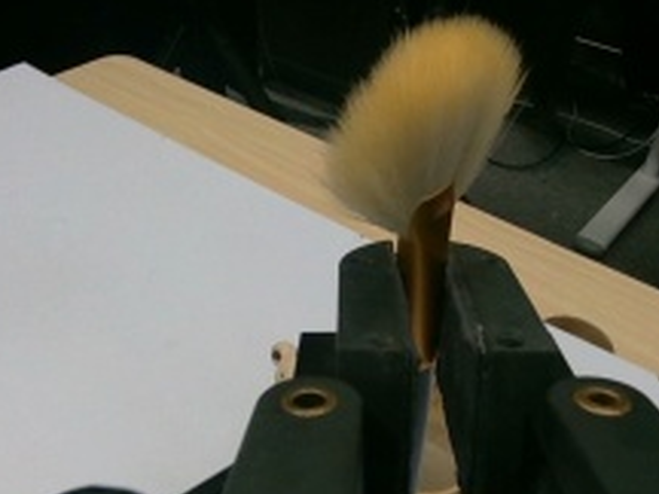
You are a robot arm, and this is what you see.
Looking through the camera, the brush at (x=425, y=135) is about 3 inches away.
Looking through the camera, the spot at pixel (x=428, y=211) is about 4 inches away.
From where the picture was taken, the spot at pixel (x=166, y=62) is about 63 inches away.
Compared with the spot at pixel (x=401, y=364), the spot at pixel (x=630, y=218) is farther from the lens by 55 inches.
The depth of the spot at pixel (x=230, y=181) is 19 inches.
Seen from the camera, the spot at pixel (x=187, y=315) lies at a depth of 15 inches.
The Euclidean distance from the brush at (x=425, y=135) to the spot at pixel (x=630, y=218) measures 60 inches.
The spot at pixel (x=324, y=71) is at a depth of 69 inches.
